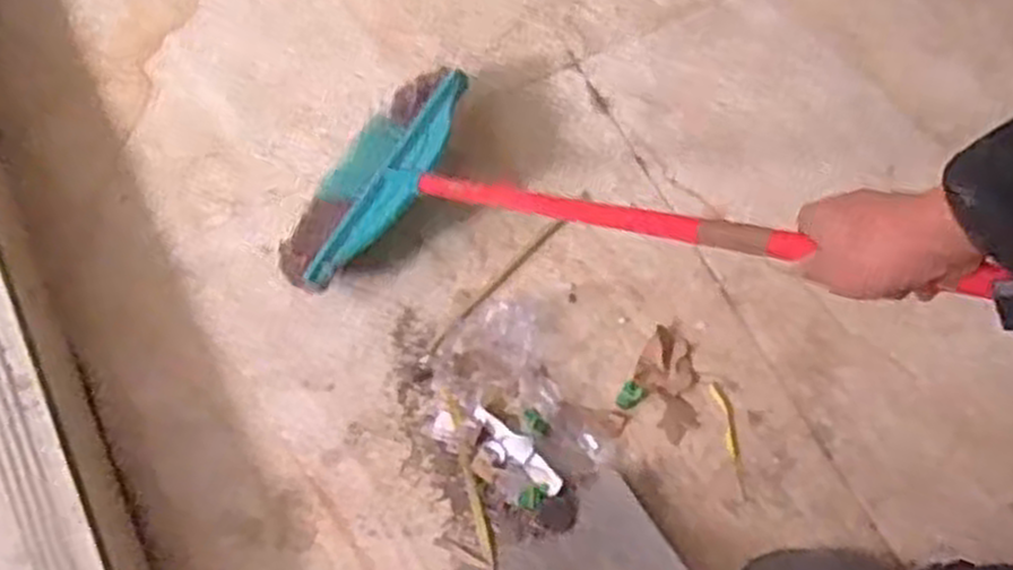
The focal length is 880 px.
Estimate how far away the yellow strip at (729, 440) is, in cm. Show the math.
Edges: (711, 382), (746, 500)
Physical span ≈ 15.6 cm
Apparent span = sqrt((746 - 711)^2 + (500 - 382)^2) = 123 px
Depth = focal length * physical span / apparent span = 880 * 15.6 / 123 = 111.6 cm
